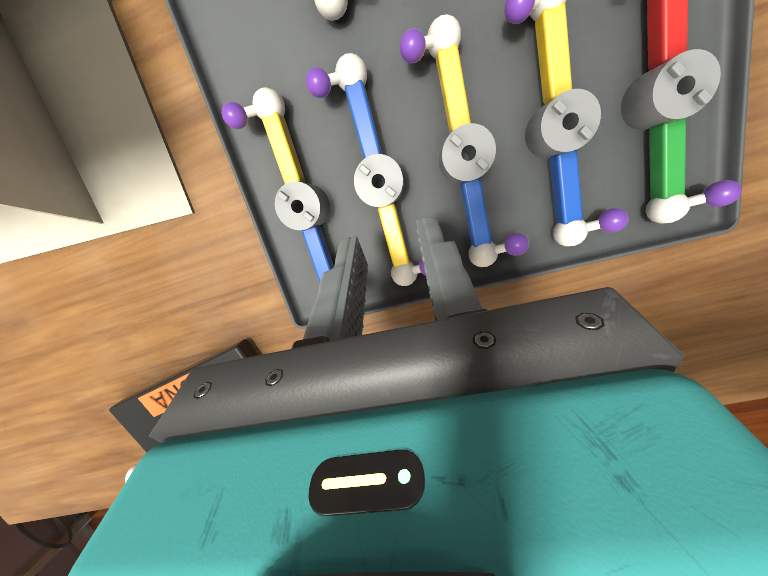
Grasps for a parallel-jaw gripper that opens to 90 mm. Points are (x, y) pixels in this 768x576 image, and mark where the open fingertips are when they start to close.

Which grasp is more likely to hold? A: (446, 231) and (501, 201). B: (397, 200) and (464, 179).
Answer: A

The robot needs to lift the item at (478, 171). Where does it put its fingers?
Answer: [[445, 210], [496, 190]]

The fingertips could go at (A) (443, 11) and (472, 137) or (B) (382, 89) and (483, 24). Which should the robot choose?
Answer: B

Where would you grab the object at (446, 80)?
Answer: [[420, 102], [478, 61]]

